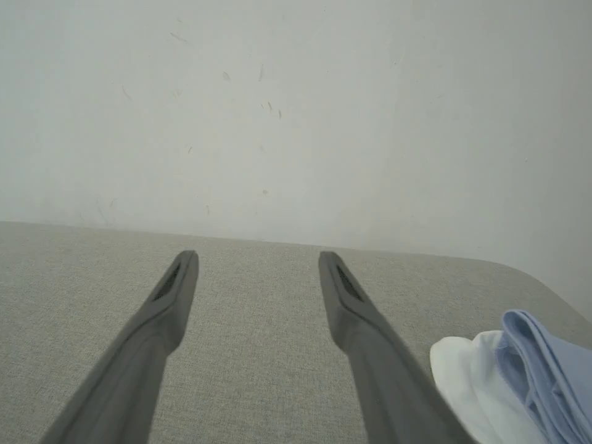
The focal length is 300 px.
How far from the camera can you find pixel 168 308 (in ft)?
0.256

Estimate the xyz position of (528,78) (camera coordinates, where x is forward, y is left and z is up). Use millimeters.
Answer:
(523, -363, 225)

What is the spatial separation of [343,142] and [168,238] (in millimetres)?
350

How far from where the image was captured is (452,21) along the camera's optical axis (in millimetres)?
500

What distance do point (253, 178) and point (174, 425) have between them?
48.1 centimetres

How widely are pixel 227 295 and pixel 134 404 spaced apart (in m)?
0.271

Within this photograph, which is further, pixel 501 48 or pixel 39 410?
pixel 501 48

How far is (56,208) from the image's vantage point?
682 millimetres

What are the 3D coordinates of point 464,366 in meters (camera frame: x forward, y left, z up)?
(0.269, -0.146, -0.126)

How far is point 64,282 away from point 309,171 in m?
0.438

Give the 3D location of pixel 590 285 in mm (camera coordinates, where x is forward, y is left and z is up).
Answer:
(653, -598, -129)

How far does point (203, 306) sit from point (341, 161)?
1.291ft

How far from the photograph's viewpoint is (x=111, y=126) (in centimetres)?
59.3

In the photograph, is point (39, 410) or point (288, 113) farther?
point (288, 113)

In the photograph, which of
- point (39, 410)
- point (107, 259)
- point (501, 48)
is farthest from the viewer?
point (501, 48)

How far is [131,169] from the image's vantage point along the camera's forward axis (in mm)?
626

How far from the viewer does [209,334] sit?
10.40 inches

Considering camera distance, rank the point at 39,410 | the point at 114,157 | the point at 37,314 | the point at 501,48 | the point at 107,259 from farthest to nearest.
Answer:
the point at 114,157 → the point at 501,48 → the point at 107,259 → the point at 37,314 → the point at 39,410

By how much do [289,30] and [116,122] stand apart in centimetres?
37.1

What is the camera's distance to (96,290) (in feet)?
1.014

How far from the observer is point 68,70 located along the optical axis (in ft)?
1.830

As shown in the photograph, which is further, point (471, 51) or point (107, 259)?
point (471, 51)

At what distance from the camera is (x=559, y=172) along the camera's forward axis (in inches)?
22.64
